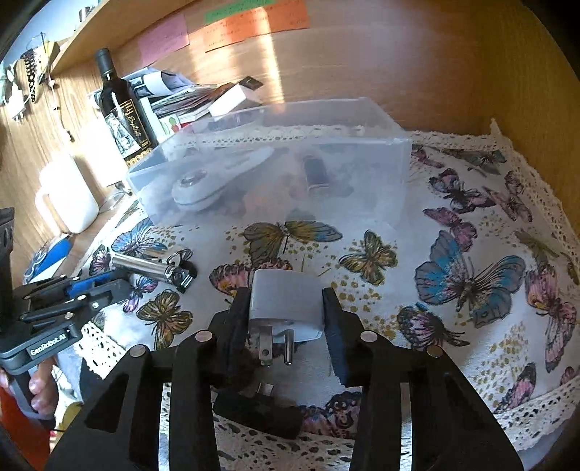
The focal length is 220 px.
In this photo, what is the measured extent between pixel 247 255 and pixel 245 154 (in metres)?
0.071

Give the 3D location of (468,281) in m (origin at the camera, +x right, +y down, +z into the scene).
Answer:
(0.119, 0.027, 0.108)

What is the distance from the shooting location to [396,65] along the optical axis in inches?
9.37

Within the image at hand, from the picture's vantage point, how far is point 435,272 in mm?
121

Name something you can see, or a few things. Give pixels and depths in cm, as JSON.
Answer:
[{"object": "cloth", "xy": [471, 236], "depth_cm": 13.2}, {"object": "white plug adapter", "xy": [286, 301], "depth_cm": 9.6}, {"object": "box", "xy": [276, 159], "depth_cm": 14.2}]

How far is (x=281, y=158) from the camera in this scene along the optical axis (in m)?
0.140

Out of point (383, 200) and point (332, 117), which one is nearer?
point (383, 200)

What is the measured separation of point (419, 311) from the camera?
0.348ft

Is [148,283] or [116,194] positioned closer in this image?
[148,283]

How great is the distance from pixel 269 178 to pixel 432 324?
14.2 centimetres

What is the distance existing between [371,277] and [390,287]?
0.014 meters

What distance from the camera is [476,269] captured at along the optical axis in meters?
0.111

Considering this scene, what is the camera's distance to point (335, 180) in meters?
0.145

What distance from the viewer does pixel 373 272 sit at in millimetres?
132

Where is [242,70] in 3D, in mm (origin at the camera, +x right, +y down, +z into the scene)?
(-76, -299, 306)

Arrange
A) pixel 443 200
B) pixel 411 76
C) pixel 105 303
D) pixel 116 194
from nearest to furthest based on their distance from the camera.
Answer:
pixel 105 303 → pixel 443 200 → pixel 411 76 → pixel 116 194

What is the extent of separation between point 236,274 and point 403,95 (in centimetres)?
36.5

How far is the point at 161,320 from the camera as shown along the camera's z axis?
0.421 ft
